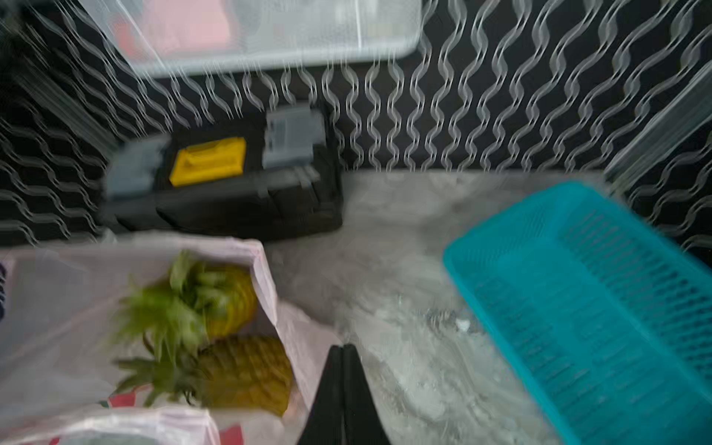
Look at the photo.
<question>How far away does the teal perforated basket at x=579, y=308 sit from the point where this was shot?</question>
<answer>38.9 cm</answer>
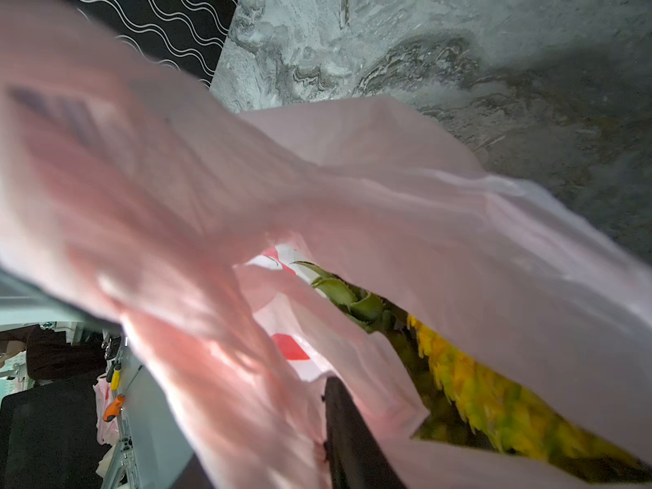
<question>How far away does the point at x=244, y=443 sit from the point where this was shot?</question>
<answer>6.9 cm</answer>
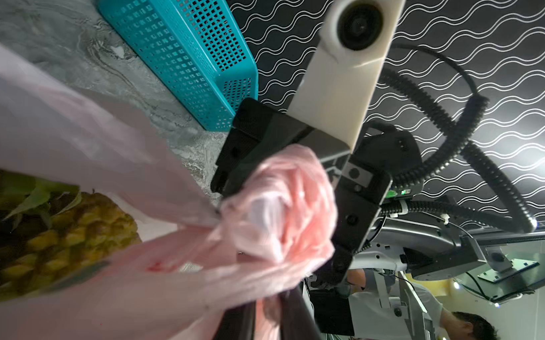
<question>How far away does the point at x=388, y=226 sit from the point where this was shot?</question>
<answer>30.8 cm</answer>
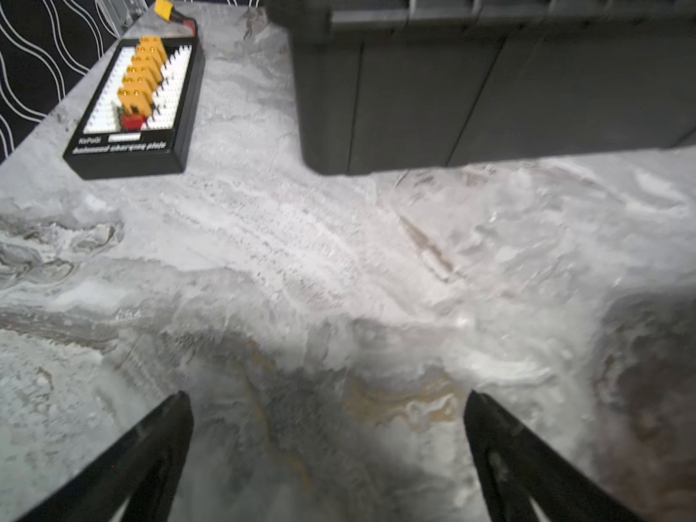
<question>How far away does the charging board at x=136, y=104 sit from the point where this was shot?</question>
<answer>18.9 cm</answer>
